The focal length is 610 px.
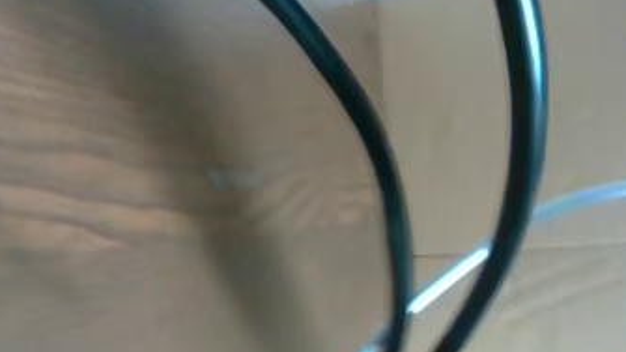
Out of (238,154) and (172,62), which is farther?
(238,154)

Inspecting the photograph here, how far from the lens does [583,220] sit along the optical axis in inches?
33.30

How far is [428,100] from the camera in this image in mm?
929

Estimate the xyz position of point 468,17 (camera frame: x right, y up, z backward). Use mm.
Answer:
(223, 229, -912)

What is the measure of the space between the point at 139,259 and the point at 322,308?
12.05 inches

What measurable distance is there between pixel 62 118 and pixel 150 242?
0.320ft

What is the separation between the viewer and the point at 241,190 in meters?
0.490

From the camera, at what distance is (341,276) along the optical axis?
0.696 meters

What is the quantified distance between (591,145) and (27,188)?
2.481 feet

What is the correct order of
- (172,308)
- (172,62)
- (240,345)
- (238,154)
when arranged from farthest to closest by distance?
1. (238,154)
2. (240,345)
3. (172,62)
4. (172,308)

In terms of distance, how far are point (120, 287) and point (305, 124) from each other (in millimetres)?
341

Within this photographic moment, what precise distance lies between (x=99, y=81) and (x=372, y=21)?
0.654m

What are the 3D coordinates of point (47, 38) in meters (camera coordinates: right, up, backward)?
(-0.138, 0.071, -0.307)

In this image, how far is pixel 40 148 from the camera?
11.58 inches

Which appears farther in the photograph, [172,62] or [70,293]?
[172,62]

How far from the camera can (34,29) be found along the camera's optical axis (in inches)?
11.78

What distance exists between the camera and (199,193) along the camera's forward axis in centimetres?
43.1

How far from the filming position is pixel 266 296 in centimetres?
51.4

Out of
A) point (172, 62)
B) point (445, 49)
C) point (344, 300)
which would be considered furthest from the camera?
point (445, 49)

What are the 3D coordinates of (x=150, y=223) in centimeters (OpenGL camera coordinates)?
(-10.2, -3.0, -37.2)

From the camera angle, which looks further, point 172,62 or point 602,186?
point 602,186

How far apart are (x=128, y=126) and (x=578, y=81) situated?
0.683 metres

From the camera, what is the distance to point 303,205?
0.614 m
